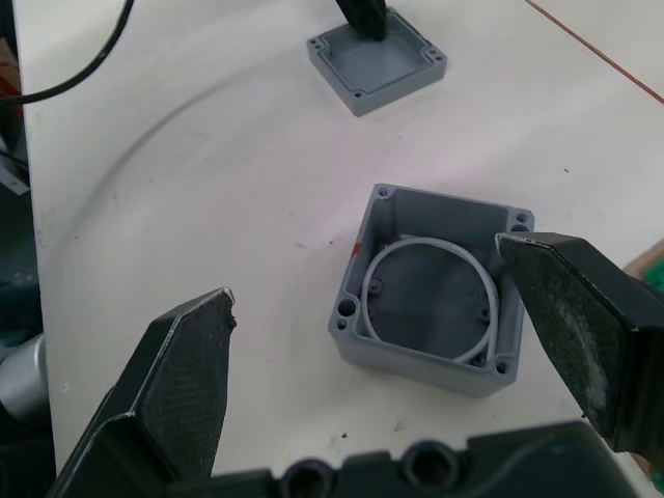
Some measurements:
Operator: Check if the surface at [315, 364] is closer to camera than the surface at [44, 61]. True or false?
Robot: True
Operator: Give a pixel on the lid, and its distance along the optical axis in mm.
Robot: [376, 68], 285 millimeters
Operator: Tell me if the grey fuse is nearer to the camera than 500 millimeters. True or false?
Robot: Not found
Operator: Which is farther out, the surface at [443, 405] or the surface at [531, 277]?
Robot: The surface at [443, 405]
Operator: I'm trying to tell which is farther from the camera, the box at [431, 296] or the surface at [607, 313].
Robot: The box at [431, 296]
